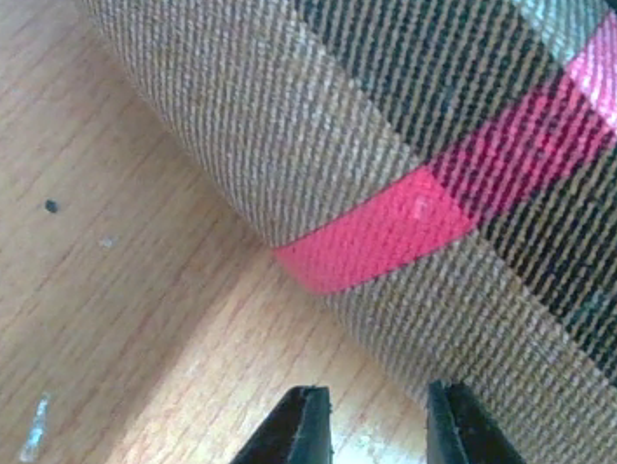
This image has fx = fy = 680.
**the depth at pixel x=18, y=65, in inches? Just the number.**
4.9

**I'd like the distance from the camera to pixel x=562, y=363. In inches, please. Just the number.**
2.9

**For this image, determine the depth of pixel x=25, y=416. In inches, please. Just the number.**
4.7

